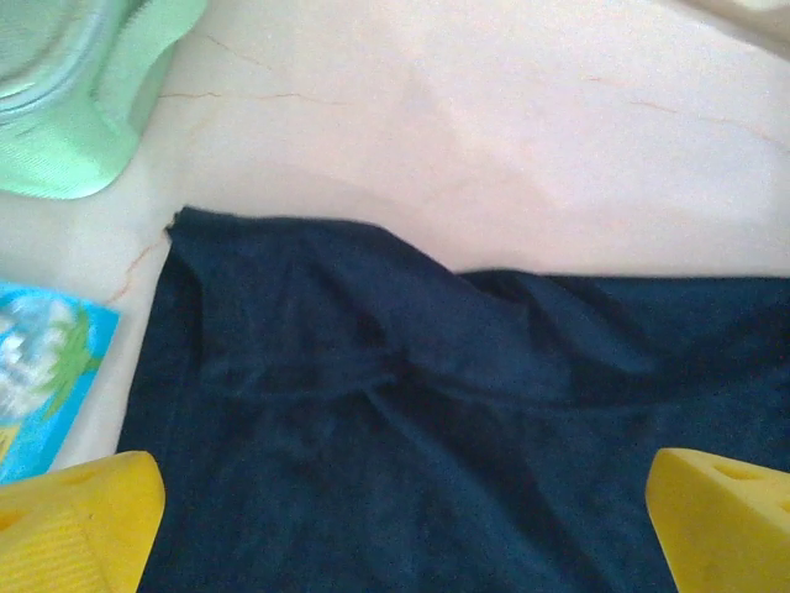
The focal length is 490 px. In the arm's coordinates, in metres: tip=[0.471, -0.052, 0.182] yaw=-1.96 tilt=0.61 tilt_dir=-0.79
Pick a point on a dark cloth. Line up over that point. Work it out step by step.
Dark cloth: pixel (365, 419)
Spot straight below the gripper: (320, 396)
Error right in the picture ≈ 0.024 m
Error up in the picture ≈ -0.012 m
Picture right, in the arm's axes = (cos(yaw), sin(yaw)) = (cos(-1.96), sin(-1.96)) = (-0.379, -0.925)
Picture up, in the arm's axes = (-sin(yaw), cos(yaw)) = (0.925, -0.379)
Move = error right · picture right + error up · picture up = 0.024 · (-0.379, -0.925) + (-0.012) · (0.925, -0.379) = (-0.020, -0.018) m
New position = tip + move = (0.471, -0.052) + (-0.020, -0.018) = (0.451, -0.070) m
Length of the move = √((-0.020)² + (-0.018)²) = 0.027 m
Lined up already (within 0.02 m)? 0.027 ≥ 0.02, so no
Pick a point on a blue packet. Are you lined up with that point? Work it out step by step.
Blue packet: pixel (56, 336)
Spot straight below the gripper: (320, 396)
Error right in the picture ≈ -0.119 m
Error up in the picture ≈ 0.031 m
Picture right, in the arm's axes = (cos(yaw), sin(yaw)) = (cos(-1.96), sin(-1.96)) = (-0.379, -0.925)
Picture up, in the arm's axes = (-sin(yaw), cos(yaw)) = (0.925, -0.379)
Move = error right · picture right + error up · picture up = -0.119 · (-0.379, -0.925) + 0.031 · (0.925, -0.379) = (0.074, 0.098) m
New position = tip + move = (0.471, -0.052) + (0.074, 0.098) = (0.545, 0.046) m
Length of the move = √(0.074² + 0.098²) = 0.123 m
Lined up (within 0.02 m)? 0.123 ≥ 0.02, so no
